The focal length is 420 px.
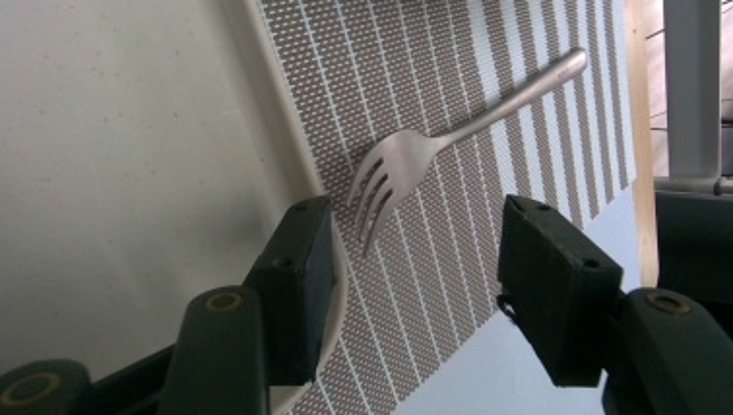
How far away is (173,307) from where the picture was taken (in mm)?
109

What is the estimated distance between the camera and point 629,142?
289mm

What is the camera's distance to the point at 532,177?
21.3cm

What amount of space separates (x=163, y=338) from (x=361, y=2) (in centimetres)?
11.4

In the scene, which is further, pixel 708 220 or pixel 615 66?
pixel 708 220

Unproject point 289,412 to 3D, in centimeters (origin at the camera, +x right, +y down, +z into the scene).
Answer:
(-2.5, 6.7, 13.9)

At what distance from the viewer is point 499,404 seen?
8.62 inches

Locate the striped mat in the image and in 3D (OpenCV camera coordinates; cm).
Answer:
[512, 167], at (7.1, -1.9, 20.1)

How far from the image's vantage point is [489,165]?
0.189 metres

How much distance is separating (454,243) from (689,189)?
2.381 metres

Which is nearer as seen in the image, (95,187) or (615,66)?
(95,187)

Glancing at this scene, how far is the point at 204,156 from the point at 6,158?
3.8 centimetres

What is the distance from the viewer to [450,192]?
175 mm

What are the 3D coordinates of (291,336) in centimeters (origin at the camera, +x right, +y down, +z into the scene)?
(-1.3, 2.3, 7.5)

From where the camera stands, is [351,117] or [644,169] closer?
[351,117]

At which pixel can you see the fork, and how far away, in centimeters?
(435, 148), 16.4 centimeters

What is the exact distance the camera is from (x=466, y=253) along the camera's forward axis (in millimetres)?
186

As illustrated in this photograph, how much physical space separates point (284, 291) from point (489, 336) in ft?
0.527

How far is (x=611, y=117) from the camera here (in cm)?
26.6
